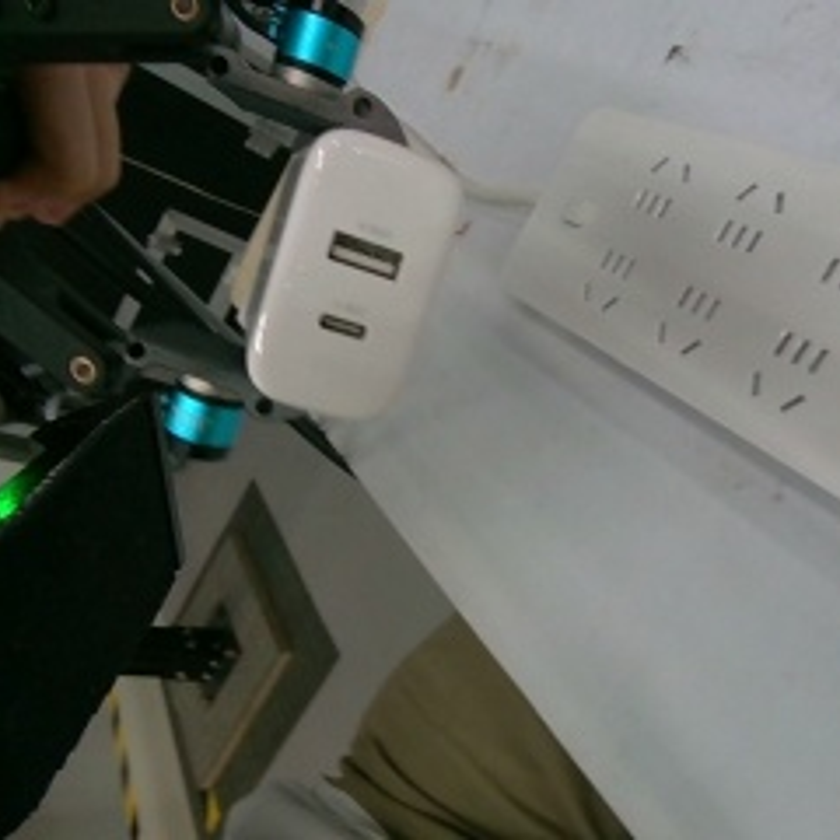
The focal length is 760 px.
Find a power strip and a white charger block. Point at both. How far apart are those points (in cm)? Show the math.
Power strip: pixel (799, 288), depth ≈ 23.2 cm
White charger block: pixel (369, 201), depth ≈ 12.6 cm
Gap in the image plane ≈ 11.9 cm
Depth gap = 23.2 − 12.6 = 10.6 cm
Straight-line distance = √(gap in the image plane² + depth gap²) = √(11.9² + 10.6²) = 15.9 cm
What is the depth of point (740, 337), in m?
0.242
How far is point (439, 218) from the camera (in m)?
0.128
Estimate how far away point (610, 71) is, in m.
0.361
